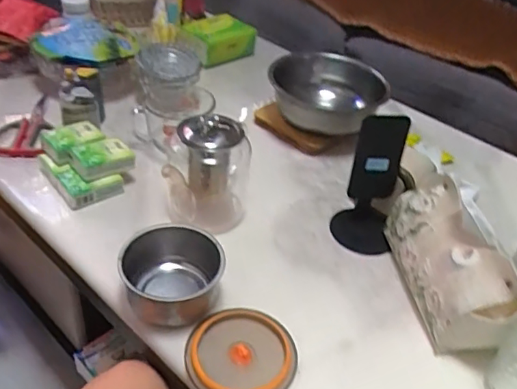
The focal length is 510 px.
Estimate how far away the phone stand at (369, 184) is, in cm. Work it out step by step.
Endpoints: (380, 115), (357, 253)
Real size ~ 18.0 cm
Apparent size = sqrt((380 - 357)**2 + (253 - 115)**2) = 140 px
Distance from the camera = focal length * real size / apparent size = 510 * 18.0 / 140 = 65.6 cm
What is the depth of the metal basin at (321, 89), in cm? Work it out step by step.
Endpoints: (267, 72), (389, 96)
Real size ~ 21.0 cm
Apparent size = sqrt((389 - 267)**2 + (96 - 72)**2) = 124 px
Distance from the camera = focal length * real size / apparent size = 510 * 21.0 / 124 = 86.4 cm
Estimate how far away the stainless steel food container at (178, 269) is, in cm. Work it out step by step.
Endpoints: (117, 267), (225, 267)
Real size ~ 12.1 cm
Apparent size = 225 - 117 = 108 px
Distance from the camera = focal length * real size / apparent size = 510 * 12.1 / 108 = 57.1 cm
